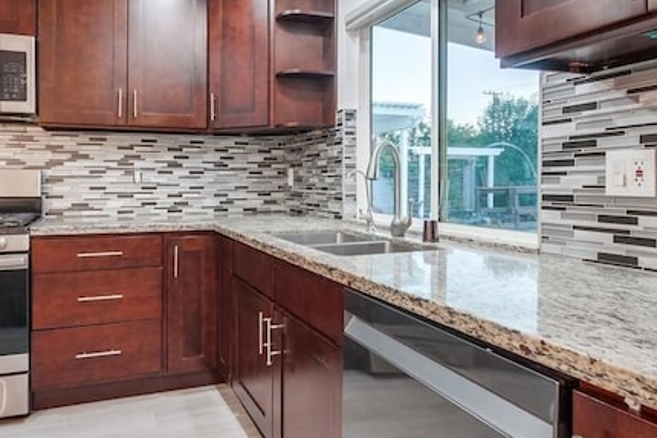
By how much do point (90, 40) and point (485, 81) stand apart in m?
2.08

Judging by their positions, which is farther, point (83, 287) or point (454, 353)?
point (83, 287)

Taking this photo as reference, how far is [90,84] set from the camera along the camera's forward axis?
8.79 ft

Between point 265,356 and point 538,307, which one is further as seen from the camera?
point 265,356

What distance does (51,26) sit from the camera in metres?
2.57

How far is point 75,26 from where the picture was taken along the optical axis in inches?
104

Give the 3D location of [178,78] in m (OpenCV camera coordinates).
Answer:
(-0.89, -0.83, 2.90)

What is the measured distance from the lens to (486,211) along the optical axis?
2045 mm

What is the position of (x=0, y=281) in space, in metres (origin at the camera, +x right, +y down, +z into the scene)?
(-1.54, 0.29, 2.25)

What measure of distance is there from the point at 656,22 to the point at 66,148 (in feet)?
9.40

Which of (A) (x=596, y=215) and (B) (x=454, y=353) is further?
(A) (x=596, y=215)

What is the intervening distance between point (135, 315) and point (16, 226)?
2.38 feet

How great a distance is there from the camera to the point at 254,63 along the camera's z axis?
2858 millimetres

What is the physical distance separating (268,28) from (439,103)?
1141 mm

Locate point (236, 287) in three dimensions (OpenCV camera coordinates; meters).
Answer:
(-0.45, 0.33, 2.42)

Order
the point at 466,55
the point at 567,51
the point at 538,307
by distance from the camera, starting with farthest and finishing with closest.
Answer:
the point at 466,55, the point at 567,51, the point at 538,307

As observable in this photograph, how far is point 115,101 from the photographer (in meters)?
2.74

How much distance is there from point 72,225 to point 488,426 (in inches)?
88.3

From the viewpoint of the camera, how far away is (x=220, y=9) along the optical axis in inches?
115

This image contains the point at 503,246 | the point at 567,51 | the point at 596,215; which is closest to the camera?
the point at 567,51

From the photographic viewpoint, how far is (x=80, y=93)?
2.66m

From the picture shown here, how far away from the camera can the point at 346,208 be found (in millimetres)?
2833

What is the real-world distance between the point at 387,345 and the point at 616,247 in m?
0.70
